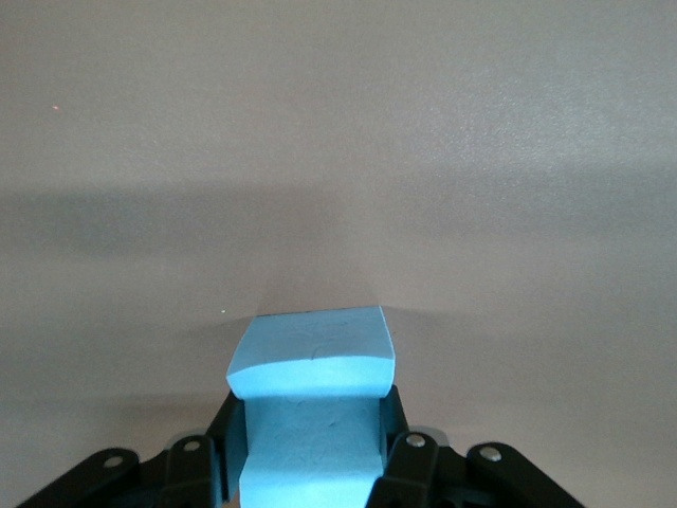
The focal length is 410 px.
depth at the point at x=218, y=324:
19.6 cm
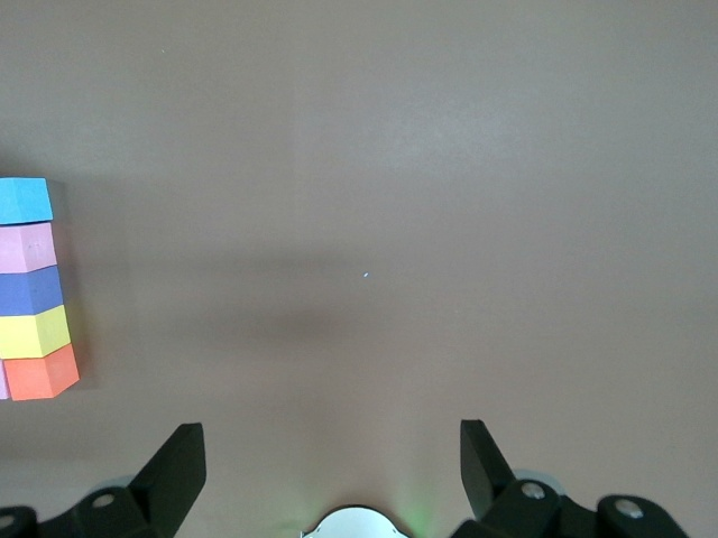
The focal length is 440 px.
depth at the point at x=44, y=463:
71.5 cm
